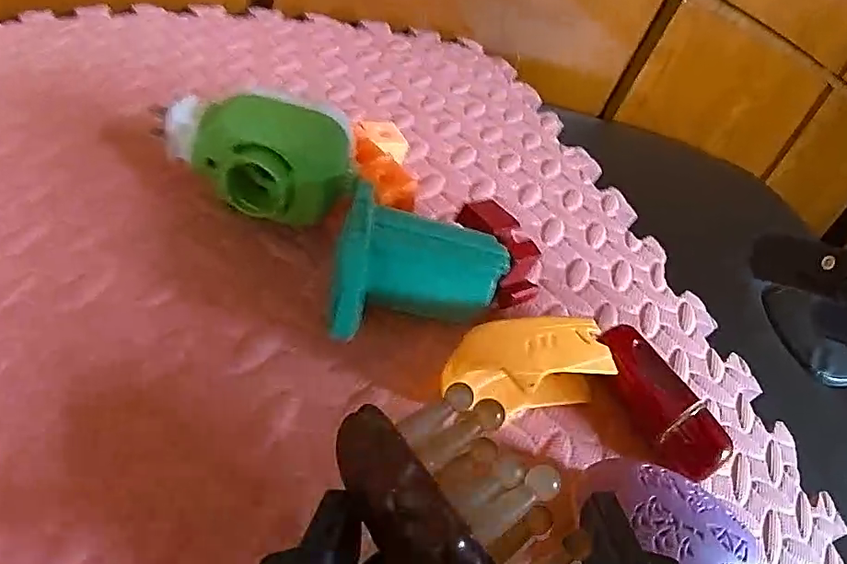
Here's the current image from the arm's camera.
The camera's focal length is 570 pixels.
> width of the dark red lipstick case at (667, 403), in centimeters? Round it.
3 centimeters.
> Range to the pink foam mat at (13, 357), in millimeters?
140 millimeters.
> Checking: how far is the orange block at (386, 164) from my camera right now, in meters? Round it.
0.23 meters.
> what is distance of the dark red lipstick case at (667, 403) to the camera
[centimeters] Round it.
21 centimeters.
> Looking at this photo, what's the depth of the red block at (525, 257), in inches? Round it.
9 inches.
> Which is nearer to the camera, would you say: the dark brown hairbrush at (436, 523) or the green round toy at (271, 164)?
The dark brown hairbrush.
